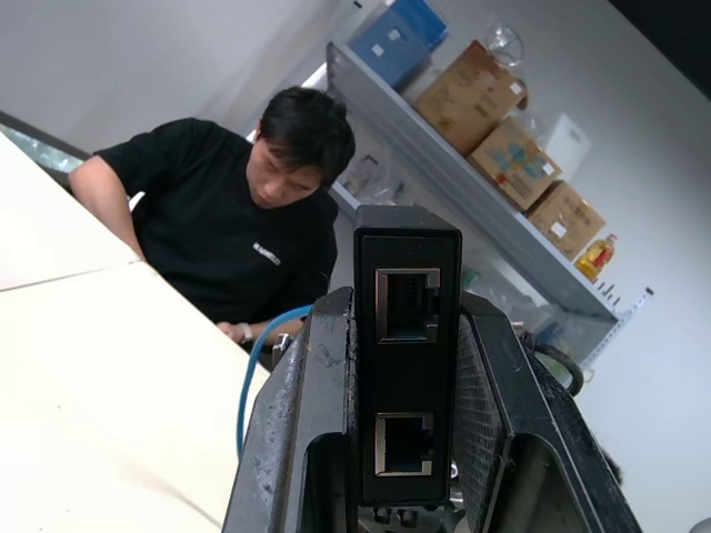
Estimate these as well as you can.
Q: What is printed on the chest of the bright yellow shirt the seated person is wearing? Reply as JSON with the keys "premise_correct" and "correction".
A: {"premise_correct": false, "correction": "The person's shirt is black, not yellow; it has small white lettering on the chest."}
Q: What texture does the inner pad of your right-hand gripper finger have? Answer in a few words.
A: A fine, grid-like texture
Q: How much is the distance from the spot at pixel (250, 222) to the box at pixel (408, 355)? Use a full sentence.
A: The estimated distance from the box at pixel (408, 355) to the spot at pixel (250, 222) is 0.972m.
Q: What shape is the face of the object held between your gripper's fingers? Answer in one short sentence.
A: It is a tall, narrow rectangle.
